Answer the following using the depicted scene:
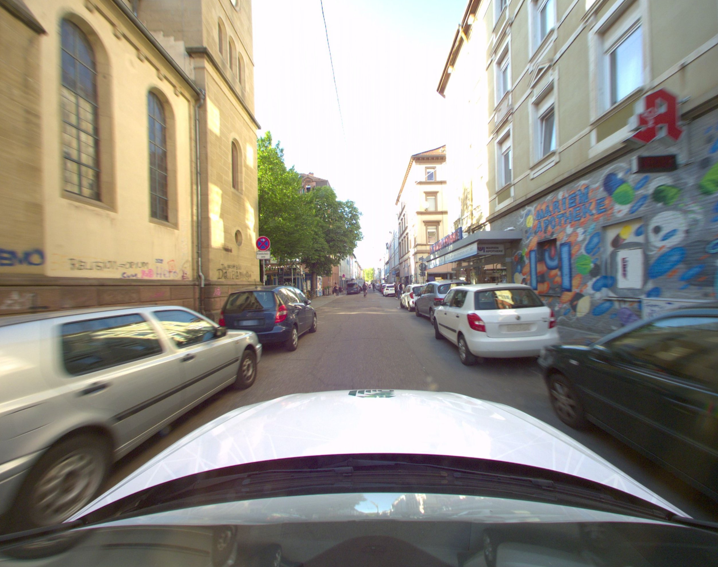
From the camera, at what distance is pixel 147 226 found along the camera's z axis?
8771mm

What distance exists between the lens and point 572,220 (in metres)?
7.64

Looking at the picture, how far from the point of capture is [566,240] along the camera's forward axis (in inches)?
308

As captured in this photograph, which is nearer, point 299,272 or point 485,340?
point 485,340

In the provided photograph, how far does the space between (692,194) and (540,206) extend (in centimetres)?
445

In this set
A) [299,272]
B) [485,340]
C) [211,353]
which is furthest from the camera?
[299,272]

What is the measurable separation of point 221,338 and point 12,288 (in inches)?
167

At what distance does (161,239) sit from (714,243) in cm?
1329

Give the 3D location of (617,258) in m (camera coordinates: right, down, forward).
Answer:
(6.14, -0.58, 6.40)

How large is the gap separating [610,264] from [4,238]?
40.4ft

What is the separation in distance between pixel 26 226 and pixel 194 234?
560 centimetres

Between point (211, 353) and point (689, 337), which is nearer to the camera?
point (689, 337)

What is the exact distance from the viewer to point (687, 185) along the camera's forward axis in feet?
15.7

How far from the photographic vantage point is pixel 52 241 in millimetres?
6059

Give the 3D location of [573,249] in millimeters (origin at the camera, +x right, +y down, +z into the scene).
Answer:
(6009, -946, 7610)

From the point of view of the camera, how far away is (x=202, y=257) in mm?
11110

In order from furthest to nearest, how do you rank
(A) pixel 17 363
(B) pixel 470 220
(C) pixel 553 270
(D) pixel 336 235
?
1. (D) pixel 336 235
2. (B) pixel 470 220
3. (C) pixel 553 270
4. (A) pixel 17 363

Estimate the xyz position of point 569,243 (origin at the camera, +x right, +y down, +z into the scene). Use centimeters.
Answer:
(601, -112, 774)

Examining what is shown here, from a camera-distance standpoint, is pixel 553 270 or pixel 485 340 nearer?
pixel 485 340

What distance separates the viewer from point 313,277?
106ft

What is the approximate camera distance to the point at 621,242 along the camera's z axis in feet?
20.5

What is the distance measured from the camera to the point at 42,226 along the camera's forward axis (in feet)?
18.2

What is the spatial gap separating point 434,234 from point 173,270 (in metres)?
31.9
